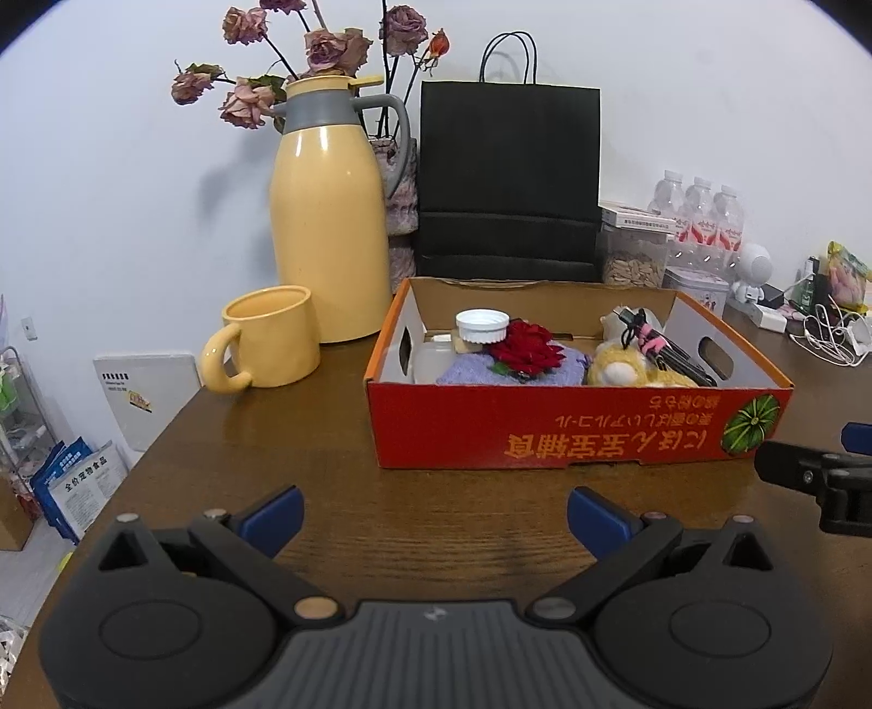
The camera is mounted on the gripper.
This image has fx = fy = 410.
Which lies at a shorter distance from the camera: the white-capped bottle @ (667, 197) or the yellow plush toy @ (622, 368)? The yellow plush toy
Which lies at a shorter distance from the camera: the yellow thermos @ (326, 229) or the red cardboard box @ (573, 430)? The red cardboard box
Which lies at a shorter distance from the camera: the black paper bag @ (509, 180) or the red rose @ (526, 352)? The red rose
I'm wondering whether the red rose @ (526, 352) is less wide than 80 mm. Yes
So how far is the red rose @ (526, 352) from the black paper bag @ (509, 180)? 33.4 cm
